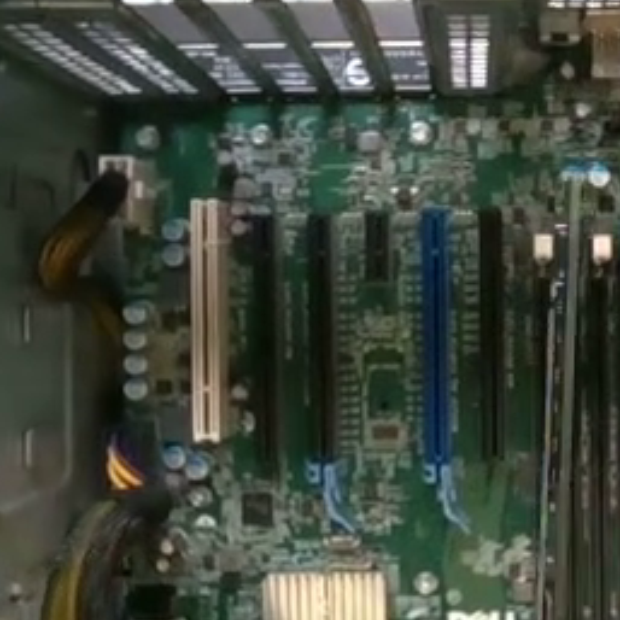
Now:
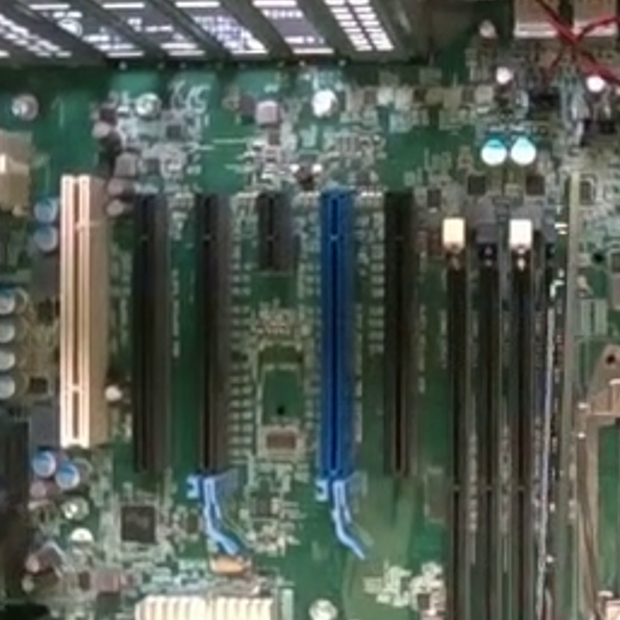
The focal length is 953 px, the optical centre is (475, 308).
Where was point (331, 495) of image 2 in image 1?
[439, 478]
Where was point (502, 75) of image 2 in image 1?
[582, 110]
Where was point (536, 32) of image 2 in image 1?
[612, 72]
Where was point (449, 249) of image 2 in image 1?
[538, 261]
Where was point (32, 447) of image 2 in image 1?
[160, 443]
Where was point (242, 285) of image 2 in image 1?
[348, 295]
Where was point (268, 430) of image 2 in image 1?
[374, 423]
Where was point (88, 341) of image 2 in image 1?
[217, 346]
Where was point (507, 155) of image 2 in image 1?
[585, 178]
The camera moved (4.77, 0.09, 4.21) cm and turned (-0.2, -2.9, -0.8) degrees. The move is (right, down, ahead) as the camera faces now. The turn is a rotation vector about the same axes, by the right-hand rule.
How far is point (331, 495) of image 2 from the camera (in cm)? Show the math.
Same point in image 1: (439, 478)
Lens distortion: small
Corrected for the turn = (439, 478) rotated by (0.2, 2.9, 0.8) degrees = (485, 474)
Disparity in x = 485 - 331 = 154 px
Pixels from centre = 485 - 475 = 10 px
Depth = (focal length * move right - pixels from centre * move ahead) / disparity = (953 * 4.77 - 10 * 4.21) / 154 = (4545.81 - 42.1) / 154 = 4503.71 / 154 = 29.2 cm
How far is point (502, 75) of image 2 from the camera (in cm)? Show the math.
Same point in image 1: (582, 110)
Lens distortion: small
Corrected for the turn = (582, 110) rotated by (0.2, 2.9, 0.8) degrees = (634, 107)
Disparity in x = 634 - 502 = 132 px
Pixels from centre = 634 - 475 = 159 px
Depth = (focal length * move right - pixels from centre * move ahead) / disparity = (953 * 4.77 - 159 * 4.21) / 132 = (4545.81 - 669.39) / 132 = 3876.42 / 132 = 29.4 cm
